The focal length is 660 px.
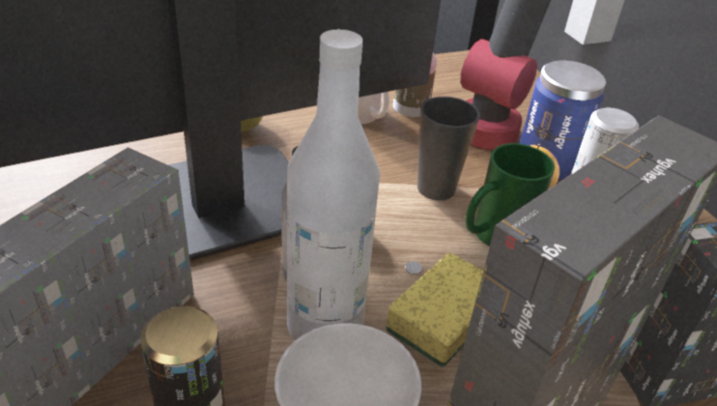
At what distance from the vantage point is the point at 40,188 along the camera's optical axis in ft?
2.590

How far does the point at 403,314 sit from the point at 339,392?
9.5cm

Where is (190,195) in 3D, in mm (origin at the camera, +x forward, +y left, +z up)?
(759, 191, 8)

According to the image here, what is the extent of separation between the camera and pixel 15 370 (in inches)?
19.52

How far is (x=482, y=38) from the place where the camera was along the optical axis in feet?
5.945

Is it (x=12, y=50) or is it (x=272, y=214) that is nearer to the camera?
(x=12, y=50)

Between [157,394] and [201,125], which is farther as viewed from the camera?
[201,125]

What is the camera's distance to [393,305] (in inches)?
25.05

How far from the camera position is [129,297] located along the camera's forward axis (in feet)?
1.916

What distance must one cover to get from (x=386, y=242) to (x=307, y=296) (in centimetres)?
19.0

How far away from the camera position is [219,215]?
2.492 feet

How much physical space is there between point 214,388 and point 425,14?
1.584 ft

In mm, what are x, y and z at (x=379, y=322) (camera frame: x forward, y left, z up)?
(664, -21, -120)

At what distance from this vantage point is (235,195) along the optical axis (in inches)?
29.83

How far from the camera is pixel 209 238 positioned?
0.728 meters

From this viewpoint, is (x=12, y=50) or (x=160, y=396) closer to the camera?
(x=160, y=396)

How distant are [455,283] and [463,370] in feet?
0.777
